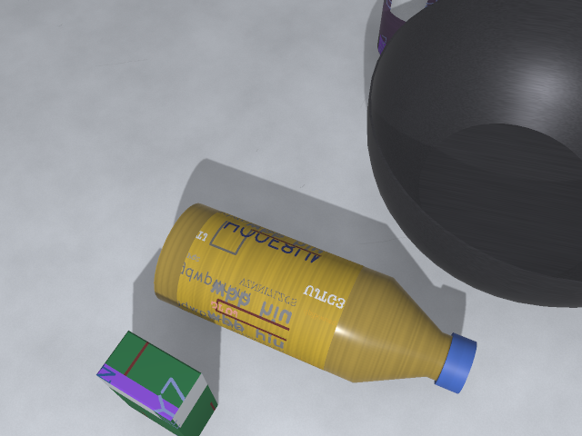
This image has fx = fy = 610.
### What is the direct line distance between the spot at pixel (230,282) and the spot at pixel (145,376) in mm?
66 mm

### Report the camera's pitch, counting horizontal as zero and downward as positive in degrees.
60 degrees

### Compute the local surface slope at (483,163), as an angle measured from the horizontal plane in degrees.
0 degrees

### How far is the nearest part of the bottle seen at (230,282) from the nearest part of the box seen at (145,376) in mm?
32 mm

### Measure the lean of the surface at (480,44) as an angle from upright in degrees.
21 degrees

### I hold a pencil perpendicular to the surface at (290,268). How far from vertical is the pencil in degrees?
6 degrees

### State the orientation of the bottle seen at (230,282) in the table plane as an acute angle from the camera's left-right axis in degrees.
24 degrees

